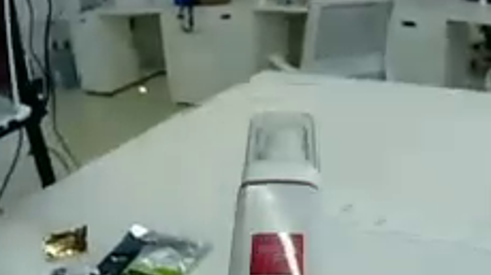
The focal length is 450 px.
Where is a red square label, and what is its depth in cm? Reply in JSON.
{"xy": [272, 256], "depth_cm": 12.4}
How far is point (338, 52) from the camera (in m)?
1.925
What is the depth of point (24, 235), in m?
0.564
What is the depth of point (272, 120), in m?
0.179
